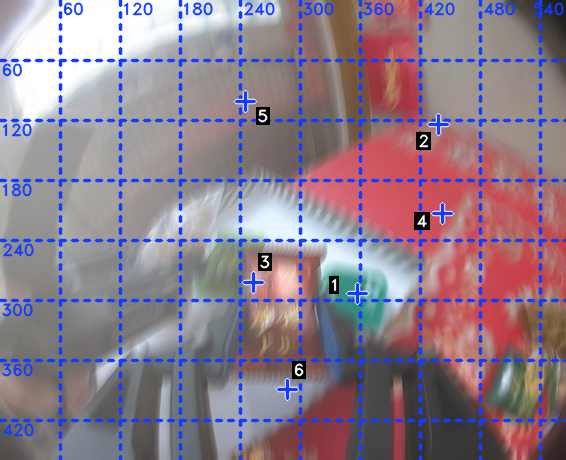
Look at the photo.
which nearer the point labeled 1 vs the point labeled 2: the point labeled 1
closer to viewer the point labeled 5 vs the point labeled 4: the point labeled 4
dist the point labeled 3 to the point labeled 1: 82 mm
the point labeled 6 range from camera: 128 mm
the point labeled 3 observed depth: 114 mm
